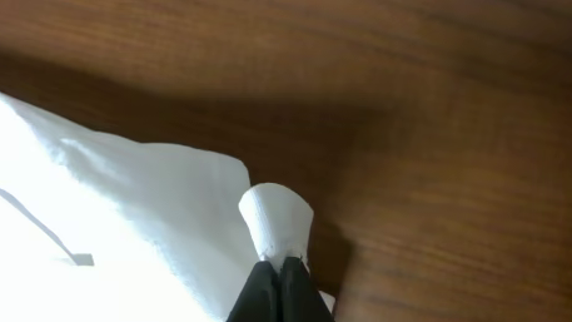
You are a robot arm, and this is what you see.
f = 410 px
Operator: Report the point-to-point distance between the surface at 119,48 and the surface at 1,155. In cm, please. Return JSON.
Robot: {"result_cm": 11.5}
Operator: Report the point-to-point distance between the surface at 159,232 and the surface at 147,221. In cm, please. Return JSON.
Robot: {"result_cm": 1.1}
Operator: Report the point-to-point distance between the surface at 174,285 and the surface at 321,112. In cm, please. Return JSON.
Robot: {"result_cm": 13.8}
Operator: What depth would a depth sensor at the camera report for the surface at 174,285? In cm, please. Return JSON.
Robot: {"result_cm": 24.5}
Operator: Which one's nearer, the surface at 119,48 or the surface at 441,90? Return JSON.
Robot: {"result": "surface at 441,90"}
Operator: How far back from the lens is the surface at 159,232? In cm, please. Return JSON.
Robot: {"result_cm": 24.8}
